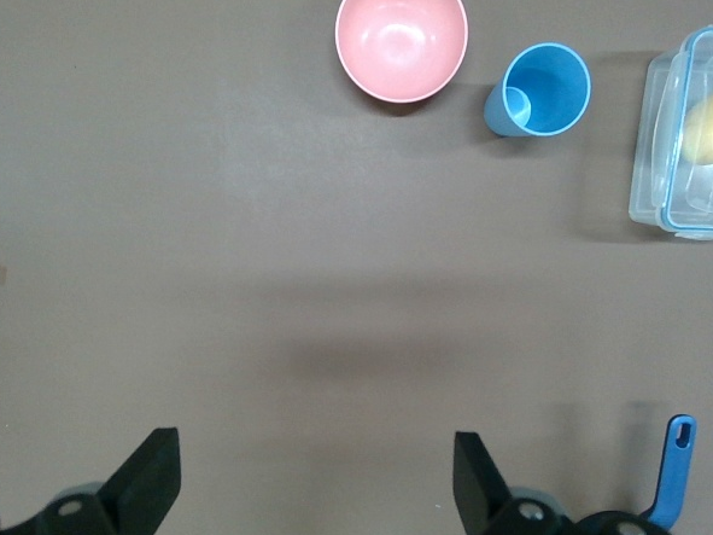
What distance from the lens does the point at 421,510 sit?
23.97 inches

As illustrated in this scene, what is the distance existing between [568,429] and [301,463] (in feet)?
1.142

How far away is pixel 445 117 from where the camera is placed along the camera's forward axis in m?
0.544

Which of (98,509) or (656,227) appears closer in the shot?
(98,509)

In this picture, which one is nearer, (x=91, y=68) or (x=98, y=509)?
(x=98, y=509)

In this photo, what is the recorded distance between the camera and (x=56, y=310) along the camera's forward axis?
1.834ft

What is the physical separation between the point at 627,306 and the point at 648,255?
0.219ft

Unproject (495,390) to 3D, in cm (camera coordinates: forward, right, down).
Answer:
(59.0, 17.5, 15.6)

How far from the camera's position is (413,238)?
56.1 cm

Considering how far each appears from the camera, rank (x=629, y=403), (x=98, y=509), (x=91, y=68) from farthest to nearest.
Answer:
(x=629, y=403) > (x=91, y=68) > (x=98, y=509)

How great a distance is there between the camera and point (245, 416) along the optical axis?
0.584 m

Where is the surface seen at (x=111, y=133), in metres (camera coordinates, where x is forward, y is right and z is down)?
(0.534, -0.283, -0.155)

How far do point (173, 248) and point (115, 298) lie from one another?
0.096 m

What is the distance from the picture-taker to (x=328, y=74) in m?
0.534

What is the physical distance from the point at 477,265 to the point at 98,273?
457 millimetres

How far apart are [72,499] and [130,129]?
0.516 m

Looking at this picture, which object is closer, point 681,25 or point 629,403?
point 681,25

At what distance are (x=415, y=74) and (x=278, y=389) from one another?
1.335 ft

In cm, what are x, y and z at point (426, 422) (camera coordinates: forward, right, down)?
(59.2, 8.9, 19.7)

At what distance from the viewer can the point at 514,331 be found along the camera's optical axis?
58.1 cm

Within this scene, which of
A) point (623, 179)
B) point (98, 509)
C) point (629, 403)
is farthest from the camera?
point (629, 403)

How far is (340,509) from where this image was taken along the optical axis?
0.605 m

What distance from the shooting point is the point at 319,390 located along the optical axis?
0.583 meters
